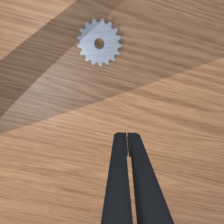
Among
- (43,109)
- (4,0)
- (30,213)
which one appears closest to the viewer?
(4,0)

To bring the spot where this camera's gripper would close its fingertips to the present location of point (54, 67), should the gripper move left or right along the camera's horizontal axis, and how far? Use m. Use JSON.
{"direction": "left", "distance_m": 0.094}

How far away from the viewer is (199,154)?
34.0 cm

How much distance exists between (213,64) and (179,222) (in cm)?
45.7

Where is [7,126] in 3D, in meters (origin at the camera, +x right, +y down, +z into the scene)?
(-0.191, 0.026, 0.313)

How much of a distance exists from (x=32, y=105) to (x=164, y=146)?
25.2 cm

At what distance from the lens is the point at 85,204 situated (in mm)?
447

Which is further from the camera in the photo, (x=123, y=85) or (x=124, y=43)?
(x=123, y=85)

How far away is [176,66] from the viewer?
247 millimetres

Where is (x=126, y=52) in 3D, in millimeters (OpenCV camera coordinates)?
(21, -82, 238)

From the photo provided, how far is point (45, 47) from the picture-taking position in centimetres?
23.7

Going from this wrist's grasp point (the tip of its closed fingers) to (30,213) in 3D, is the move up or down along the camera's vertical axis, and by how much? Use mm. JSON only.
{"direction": "down", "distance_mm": 271}

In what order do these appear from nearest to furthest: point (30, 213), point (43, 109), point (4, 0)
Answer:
point (4, 0) → point (43, 109) → point (30, 213)

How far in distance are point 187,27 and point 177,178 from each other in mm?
308

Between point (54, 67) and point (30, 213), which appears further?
point (30, 213)

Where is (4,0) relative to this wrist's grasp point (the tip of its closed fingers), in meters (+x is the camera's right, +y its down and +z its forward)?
(-0.141, -0.150, 0.101)

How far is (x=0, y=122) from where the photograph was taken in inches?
12.14

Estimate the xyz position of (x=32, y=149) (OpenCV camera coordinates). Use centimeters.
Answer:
(-16.0, 7.5, 34.3)

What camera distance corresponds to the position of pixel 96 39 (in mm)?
230

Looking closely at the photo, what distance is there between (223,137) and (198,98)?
0.345 feet

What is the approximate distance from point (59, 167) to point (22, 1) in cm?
30.3

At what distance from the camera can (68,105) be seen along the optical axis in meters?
0.287

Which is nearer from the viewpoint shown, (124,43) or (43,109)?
(124,43)

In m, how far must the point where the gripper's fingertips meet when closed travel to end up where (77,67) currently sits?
0.174

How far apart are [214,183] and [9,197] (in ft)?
1.645

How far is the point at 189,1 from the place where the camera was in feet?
0.670

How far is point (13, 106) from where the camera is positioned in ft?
0.950
